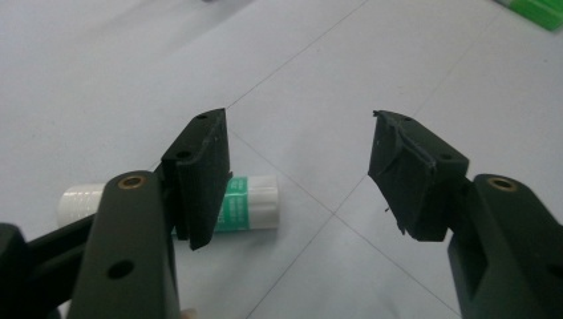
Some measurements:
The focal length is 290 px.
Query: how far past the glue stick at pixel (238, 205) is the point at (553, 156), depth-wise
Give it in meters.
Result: about 0.043 metres
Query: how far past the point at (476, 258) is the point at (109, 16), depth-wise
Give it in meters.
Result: about 0.161 metres
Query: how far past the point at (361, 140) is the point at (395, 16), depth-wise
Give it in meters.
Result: about 0.063 metres
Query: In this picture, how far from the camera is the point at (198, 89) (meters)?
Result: about 0.192 metres
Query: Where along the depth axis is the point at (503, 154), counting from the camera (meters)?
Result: about 0.171 metres
